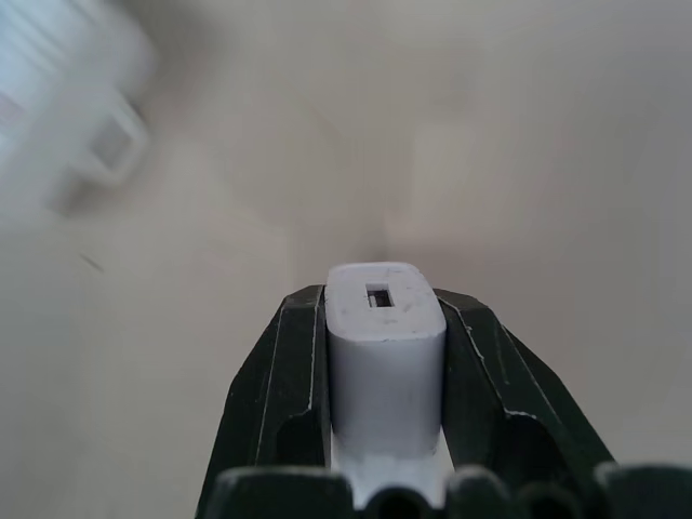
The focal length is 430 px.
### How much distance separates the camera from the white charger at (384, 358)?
7.5 centimetres.

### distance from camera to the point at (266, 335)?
7.2 centimetres.

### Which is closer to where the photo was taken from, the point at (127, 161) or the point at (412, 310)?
The point at (412, 310).

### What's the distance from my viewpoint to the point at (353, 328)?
7.7 centimetres.

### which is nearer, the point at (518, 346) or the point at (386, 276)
The point at (518, 346).

